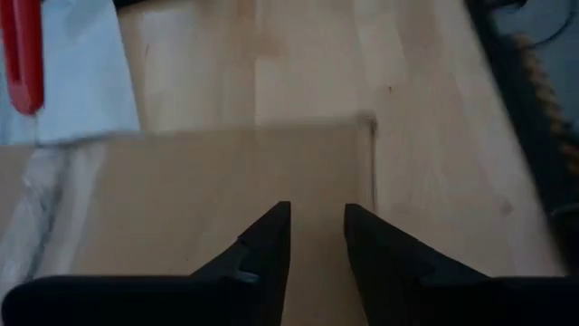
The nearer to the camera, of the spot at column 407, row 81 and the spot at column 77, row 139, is the spot at column 407, row 81.
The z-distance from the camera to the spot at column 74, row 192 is 36.3 cm.
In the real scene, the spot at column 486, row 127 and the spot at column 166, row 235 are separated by 34.2 cm, point to point.
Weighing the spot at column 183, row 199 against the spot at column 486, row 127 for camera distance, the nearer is the spot at column 486, row 127.
